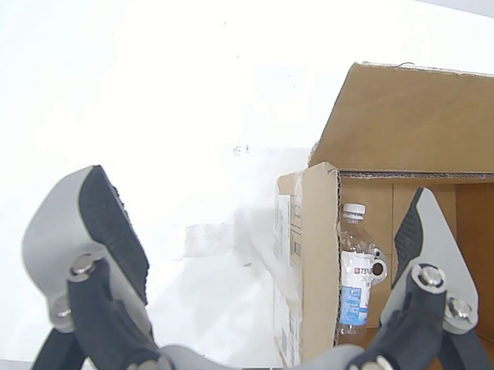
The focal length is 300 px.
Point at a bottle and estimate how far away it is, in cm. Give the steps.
Position in the image: (358, 249)
Edge pixels: (358, 336), (360, 204)
Size in the image = sqrt((360 - 358)**2 + (336 - 204)**2) = 132 px
Physical size ~ 17.5 cm
Distance from the camera = focal length * physical size / size in the image = 300 * 17.5 / 132 = 39.8 cm
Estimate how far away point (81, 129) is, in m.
0.407
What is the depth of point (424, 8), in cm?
49.7
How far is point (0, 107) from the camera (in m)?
0.390
